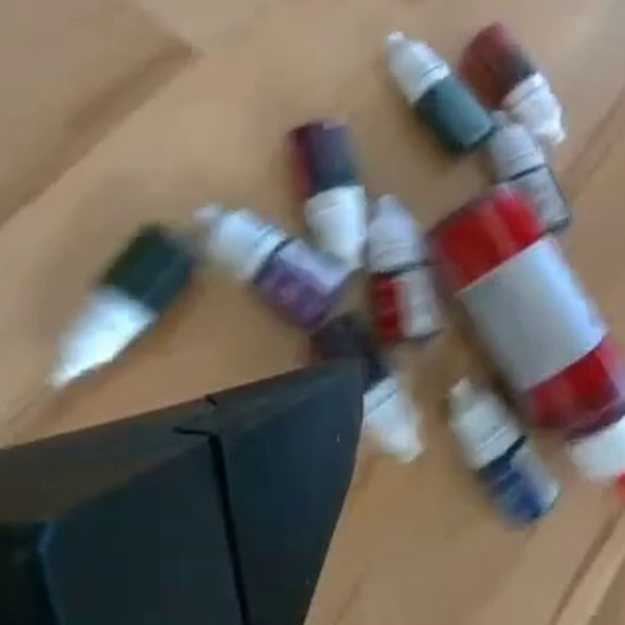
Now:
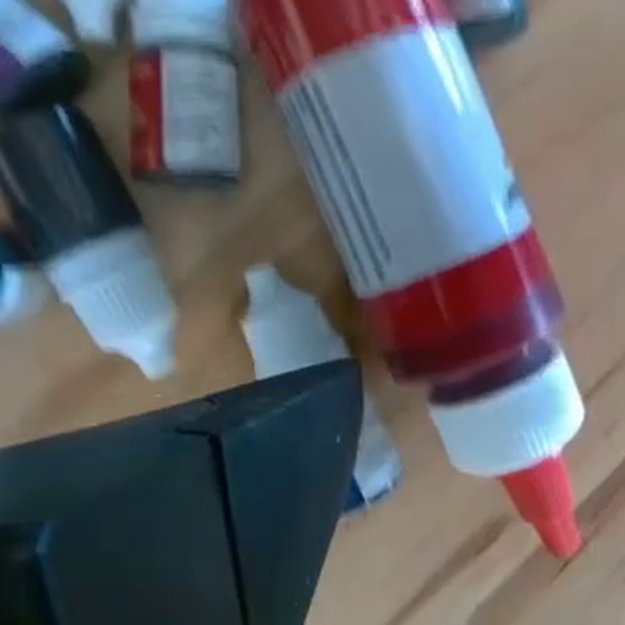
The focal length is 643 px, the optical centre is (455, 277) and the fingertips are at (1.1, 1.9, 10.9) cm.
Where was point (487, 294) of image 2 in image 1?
[588, 378]
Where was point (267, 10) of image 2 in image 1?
[454, 248]
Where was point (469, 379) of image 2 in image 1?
[585, 426]
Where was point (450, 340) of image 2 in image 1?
[572, 405]
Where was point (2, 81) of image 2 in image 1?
[316, 307]
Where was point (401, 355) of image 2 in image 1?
[545, 418]
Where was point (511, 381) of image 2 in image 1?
[609, 423]
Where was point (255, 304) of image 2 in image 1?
[462, 404]
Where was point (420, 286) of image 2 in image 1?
[552, 380]
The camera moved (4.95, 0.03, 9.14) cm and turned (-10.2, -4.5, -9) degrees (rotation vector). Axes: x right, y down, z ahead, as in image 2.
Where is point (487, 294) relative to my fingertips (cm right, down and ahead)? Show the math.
Same point in image 1: (588, 378)
Lens distortion: small
With the camera's turn undone = (588, 378) rotated by (10.2, 4.5, 9) degrees = (630, 287)
Parallax in x = 630 - 487 = 143 px
Pixels from centre = 630 - 455 = 175 px
Depth = (focal length * move right - pixels from centre * move ahead) / parallax = (643 * 4.95 - 175 * 9.14) / 143 = (3182.85 - 1599.5) / 143 = 1583.35 / 143 = 11.1 cm
Right of the camera = (x - centre x) * depth / focal length = (487 - 455) * 11.1 / 643 = 0.6 cm
Down from the camera = (y - centre y) * depth / focal length = (294 - 277) * 11.1 / 643 = 0.3 cm
From the fingertips = (right, down, depth) - fingertips = (0.6, 0.3, 11.1) - (1.1, 1.9, 10.9) = (-0.5, -1.6, 0.2) cm
Between the fingers? maybe
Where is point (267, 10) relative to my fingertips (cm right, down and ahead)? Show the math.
Same point in image 1: (454, 248)
Lens distortion: small
With the camera's turn undone = (454, 248) rotated by (10.2, 4.5, 9) degrees = (519, 136)
Parallax in x = 519 - 267 = 252 px
Pixels from centre = 519 - 455 = 64 px
Depth = (focal length * move right - pixels from centre * move ahead) / parallax = (643 * 4.95 - 64 * 9.14) / 252 = (3182.85 - 584.96) / 252 = 2597.89 / 252 = 10.3 cm
Right of the camera = (x - centre x) * depth / focal length = (267 - 455) * 10.3 / 643 = -3.0 cm
Down from the camera = (y - centre y) * depth / focal length = (10 - 277) * 10.3 / 643 = -4.3 cm
From the fingertips = (right, down, depth) - fingertips = (-3.0, -4.3, 10.3) - (1.1, 1.9, 10.9) = (-4.1, -6.2, -0.6) cm
Between the fingers? no
